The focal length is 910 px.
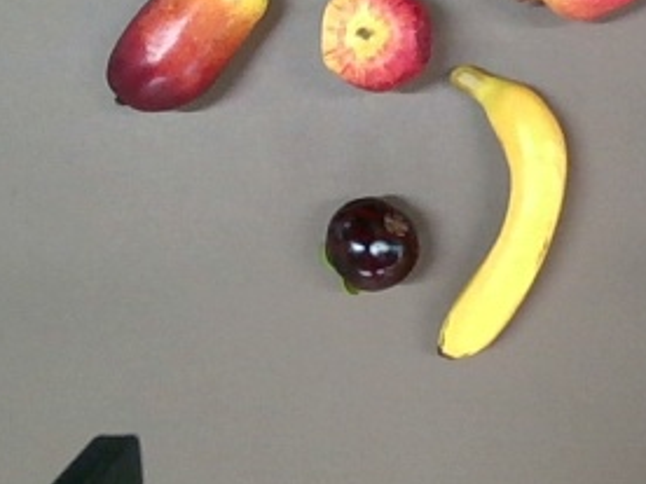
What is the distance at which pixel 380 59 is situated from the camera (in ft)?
1.769

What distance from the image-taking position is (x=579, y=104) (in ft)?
1.877

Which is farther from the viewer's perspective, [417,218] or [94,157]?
[94,157]

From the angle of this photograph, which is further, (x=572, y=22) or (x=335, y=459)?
(x=335, y=459)

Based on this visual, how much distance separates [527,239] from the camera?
1.830 feet

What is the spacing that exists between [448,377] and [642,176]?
0.627 feet

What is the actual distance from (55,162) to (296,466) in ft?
0.911

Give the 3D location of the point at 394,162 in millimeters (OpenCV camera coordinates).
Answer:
(49, -54, 615)

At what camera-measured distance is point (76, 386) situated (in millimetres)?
713

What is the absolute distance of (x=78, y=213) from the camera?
27.04 inches

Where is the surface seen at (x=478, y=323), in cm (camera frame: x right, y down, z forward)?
(10.0, 5.2, 58.3)

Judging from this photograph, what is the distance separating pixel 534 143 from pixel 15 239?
1.276 feet

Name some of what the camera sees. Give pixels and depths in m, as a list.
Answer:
- banana (518, 211): 0.557 m

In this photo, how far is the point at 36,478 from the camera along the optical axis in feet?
2.412

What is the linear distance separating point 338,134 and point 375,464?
0.233 metres

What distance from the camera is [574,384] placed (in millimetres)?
607

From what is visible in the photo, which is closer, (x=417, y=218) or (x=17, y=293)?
(x=417, y=218)

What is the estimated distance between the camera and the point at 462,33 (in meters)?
0.586
